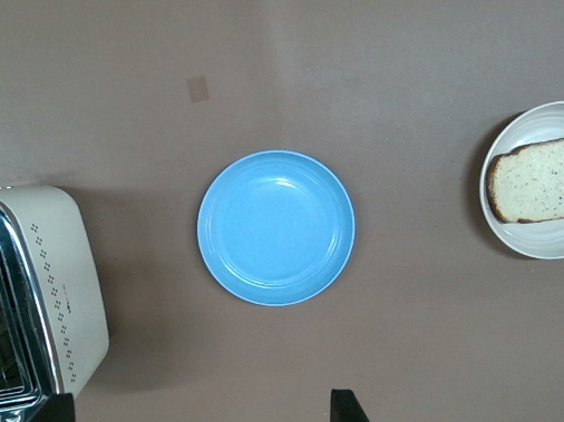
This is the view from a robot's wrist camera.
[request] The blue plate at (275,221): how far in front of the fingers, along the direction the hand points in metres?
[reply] The blue plate lies ahead of the gripper tips, along the gripper axis, by 0.400 metres.
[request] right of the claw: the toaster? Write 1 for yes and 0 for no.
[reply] 0
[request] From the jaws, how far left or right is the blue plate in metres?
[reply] The side offset from the fingertips to the blue plate works out to 0.065 metres to the right.
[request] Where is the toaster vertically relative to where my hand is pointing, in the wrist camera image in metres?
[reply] In the tool frame, the up-or-down offset from the tool line to the toaster is 0.031 metres up.
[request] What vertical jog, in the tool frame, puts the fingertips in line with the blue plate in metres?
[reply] In the end effector frame, the vertical misalignment between the approach axis and the blue plate is 0.048 metres up.
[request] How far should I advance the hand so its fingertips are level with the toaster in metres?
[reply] The fingertips would draw level with the toaster after a forward move of 0.226 metres.
